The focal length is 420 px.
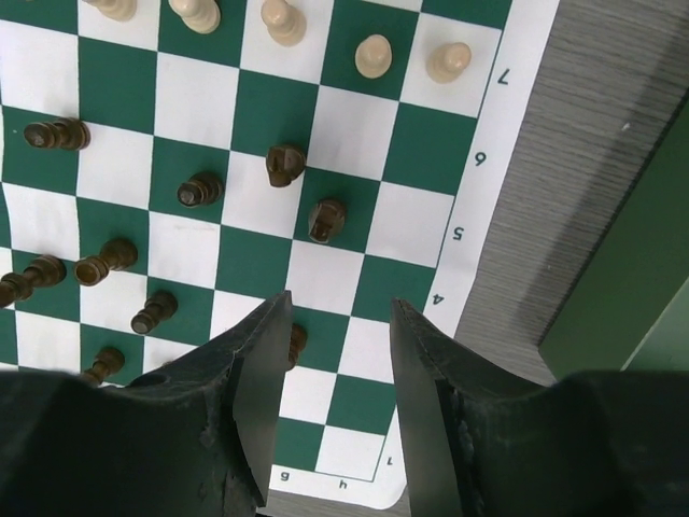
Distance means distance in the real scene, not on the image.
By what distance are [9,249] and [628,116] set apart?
0.316 metres

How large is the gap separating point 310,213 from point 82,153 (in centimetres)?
11.7

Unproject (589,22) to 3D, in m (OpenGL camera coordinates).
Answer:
(0.104, 0.101, -0.179)

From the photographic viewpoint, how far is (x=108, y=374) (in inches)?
9.04

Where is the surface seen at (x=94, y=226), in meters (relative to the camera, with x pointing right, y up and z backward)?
(-0.130, 0.016, -0.216)

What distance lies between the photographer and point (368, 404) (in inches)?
9.63

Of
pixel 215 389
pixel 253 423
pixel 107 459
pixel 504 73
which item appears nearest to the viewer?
pixel 107 459

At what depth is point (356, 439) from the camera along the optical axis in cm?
25.3

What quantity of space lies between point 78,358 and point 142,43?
0.577ft

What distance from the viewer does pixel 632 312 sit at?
171mm

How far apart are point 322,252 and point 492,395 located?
0.156m

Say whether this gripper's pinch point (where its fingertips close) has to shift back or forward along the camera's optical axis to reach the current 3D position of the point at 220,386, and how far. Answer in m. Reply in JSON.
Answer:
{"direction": "back", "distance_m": 0.075}

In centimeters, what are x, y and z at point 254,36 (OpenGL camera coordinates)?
(-4.0, 9.8, -18.5)

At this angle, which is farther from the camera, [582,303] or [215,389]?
[582,303]

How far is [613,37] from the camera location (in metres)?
0.181

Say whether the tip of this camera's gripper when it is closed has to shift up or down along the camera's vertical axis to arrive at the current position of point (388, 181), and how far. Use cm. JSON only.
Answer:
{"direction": "up", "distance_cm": 5.5}

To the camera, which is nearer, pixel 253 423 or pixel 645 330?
pixel 253 423

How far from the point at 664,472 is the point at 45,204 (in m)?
0.257

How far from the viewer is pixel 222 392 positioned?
0.072 metres

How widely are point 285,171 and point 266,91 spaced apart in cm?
5.0

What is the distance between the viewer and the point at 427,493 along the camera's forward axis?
86mm

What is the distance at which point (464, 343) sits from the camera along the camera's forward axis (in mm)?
231

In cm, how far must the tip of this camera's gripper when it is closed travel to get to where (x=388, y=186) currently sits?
7.9

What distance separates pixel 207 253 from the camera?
0.715ft

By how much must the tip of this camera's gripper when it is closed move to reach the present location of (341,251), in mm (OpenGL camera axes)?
(1, 21, -65)

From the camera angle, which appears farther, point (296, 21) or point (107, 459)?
point (296, 21)

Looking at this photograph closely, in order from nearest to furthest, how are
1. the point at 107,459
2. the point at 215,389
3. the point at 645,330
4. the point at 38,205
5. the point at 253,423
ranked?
the point at 107,459
the point at 215,389
the point at 253,423
the point at 645,330
the point at 38,205
